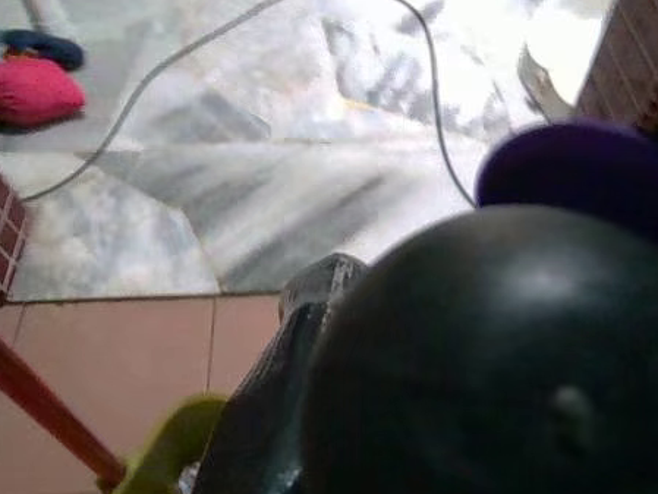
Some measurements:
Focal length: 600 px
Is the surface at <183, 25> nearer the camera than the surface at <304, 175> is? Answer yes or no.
No.

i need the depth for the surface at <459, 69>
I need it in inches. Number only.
48.1

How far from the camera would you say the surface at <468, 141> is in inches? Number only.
43.5

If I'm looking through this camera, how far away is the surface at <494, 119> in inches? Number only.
44.6

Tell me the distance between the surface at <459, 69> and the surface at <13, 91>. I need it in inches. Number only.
33.5

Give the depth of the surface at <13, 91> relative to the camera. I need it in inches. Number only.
44.7

